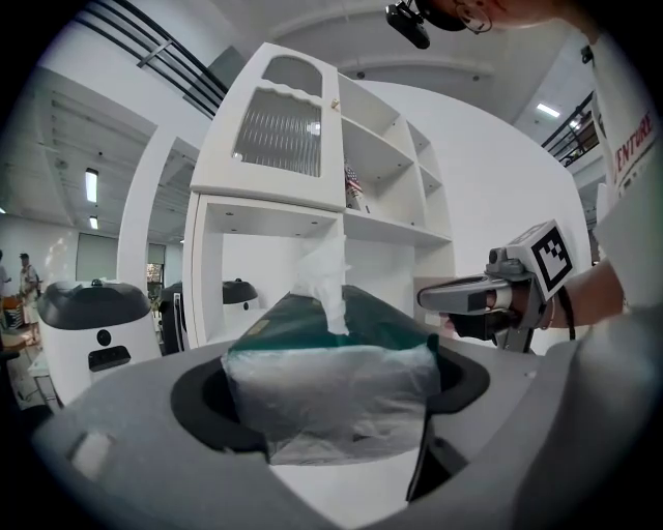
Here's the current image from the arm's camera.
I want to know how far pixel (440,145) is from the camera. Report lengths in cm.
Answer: 68.7 cm.
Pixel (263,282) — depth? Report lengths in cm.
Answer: 124.3 cm.
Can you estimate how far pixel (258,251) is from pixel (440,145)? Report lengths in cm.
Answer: 152.1 cm.
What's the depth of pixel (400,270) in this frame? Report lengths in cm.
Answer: 94.9 cm.
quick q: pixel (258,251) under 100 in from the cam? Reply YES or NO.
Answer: YES.
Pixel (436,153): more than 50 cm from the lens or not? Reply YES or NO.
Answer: YES.
